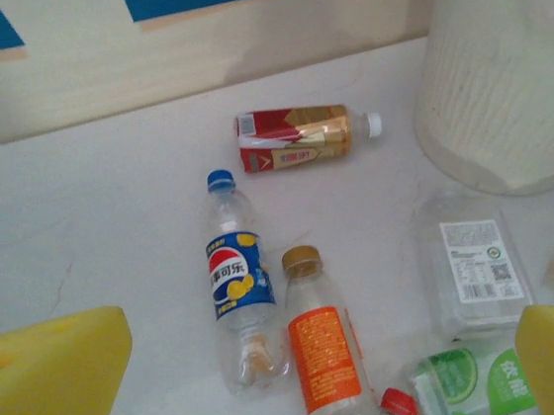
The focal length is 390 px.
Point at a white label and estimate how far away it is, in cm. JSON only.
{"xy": [485, 275], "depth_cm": 36.8}
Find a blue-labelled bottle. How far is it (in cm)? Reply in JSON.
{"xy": [253, 354], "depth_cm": 32.6}
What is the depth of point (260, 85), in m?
0.60
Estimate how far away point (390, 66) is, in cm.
62.4
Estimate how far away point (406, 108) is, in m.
0.57
